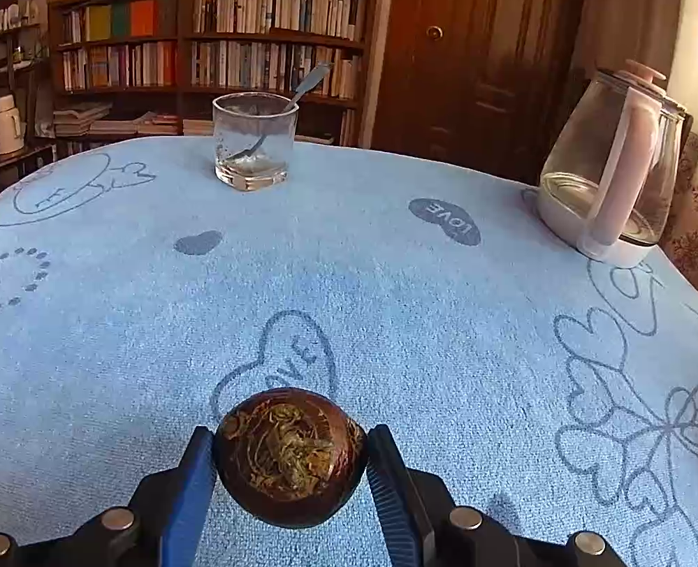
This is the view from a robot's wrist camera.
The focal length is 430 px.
Question: Check: the dark brown round fruit located at (x=291, y=457) nearer than 8 inches to camera?
A: No
B: Yes
Answer: B: Yes

Question: Identify whichever of the white handle located at (x=614, y=181) and the round table located at (x=86, y=355) lies farther from the camera.
A: the round table
B: the white handle
Answer: B: the white handle

Question: Is the spoon located at (x=309, y=82) or is the surface at (x=386, y=385) the farther one from the camera?
A: the surface at (x=386, y=385)
B: the spoon located at (x=309, y=82)
Answer: B: the spoon located at (x=309, y=82)

Question: I want the one farther from the camera, the surface at (x=387, y=218) or the surface at (x=38, y=41).
A: the surface at (x=387, y=218)
B: the surface at (x=38, y=41)
Answer: B: the surface at (x=38, y=41)

Question: Is the surface at (x=294, y=492) at a shallower depth than the surface at (x=46, y=388)?
A: Yes
B: No
Answer: A: Yes

Question: Does the surface at (x=544, y=479) appear deeper in the image than the surface at (x=204, y=86)?
A: No
B: Yes
Answer: A: No

